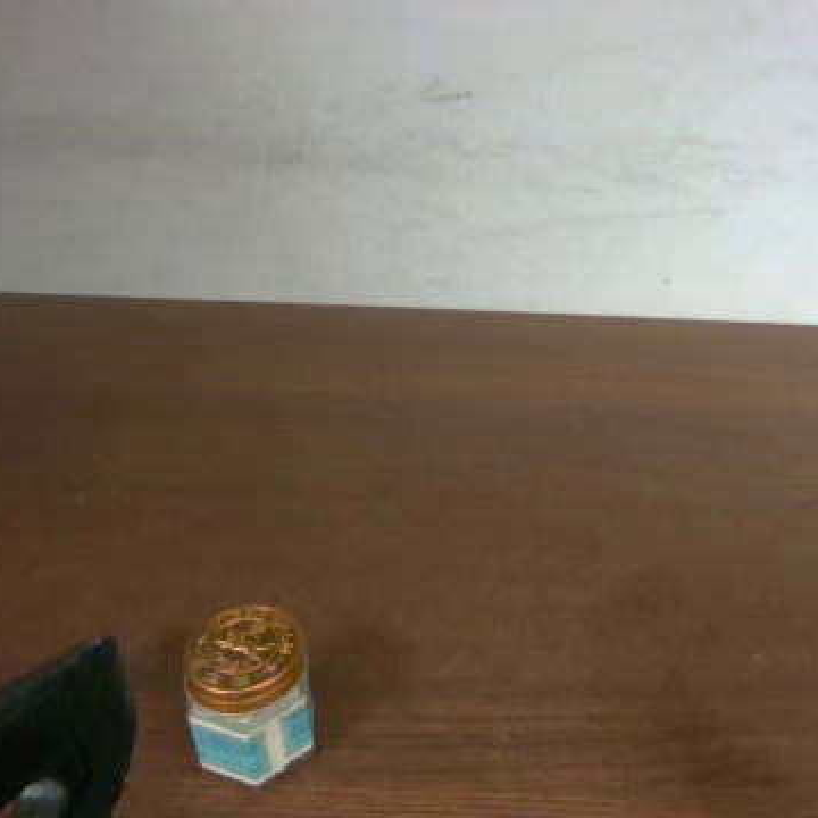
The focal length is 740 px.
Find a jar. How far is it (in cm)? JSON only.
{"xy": [248, 689], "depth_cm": 23.0}
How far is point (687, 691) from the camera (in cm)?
30.0
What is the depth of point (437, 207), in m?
0.588
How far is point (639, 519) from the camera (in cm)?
39.6
